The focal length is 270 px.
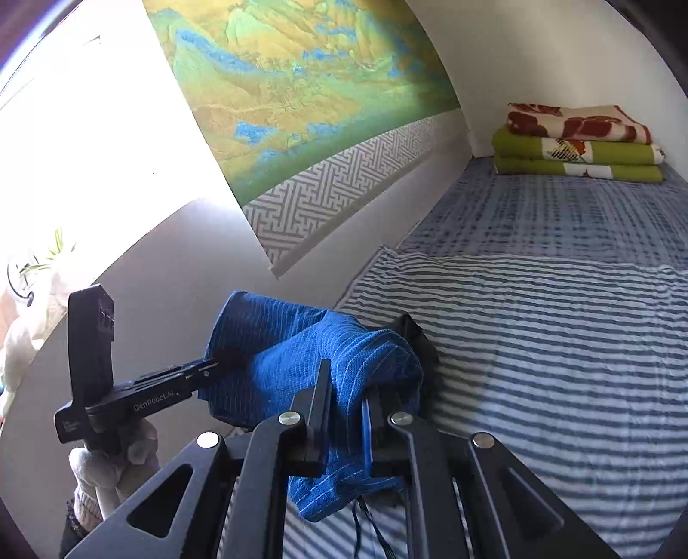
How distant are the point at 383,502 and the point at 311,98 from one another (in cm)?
74.0

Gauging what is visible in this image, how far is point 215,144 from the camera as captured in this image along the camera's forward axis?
1.161 ft

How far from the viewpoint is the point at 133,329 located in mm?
312

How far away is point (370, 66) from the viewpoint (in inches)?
22.76

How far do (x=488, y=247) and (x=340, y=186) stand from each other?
1.291ft

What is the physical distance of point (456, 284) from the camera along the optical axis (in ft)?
1.780

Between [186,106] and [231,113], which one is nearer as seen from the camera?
[186,106]

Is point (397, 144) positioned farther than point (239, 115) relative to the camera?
Yes

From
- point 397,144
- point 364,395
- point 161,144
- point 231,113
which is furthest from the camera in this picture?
point 397,144

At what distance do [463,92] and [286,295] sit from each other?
1.424 m

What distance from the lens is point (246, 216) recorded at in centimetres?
41.6

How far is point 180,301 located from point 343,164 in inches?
17.39

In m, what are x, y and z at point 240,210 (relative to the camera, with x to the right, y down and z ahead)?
(-0.180, -0.143, 0.415)

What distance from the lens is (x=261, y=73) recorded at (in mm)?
378

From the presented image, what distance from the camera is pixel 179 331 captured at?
0.366 meters

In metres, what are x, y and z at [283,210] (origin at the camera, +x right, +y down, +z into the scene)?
(-0.115, -0.156, 0.466)

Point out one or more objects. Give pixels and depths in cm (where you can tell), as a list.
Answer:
- blue garment [300, 343]
- landscape hanging [300, 86]: 44.4 cm
- bed sheet [559, 343]: 31.7 cm

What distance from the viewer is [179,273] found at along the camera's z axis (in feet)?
1.173
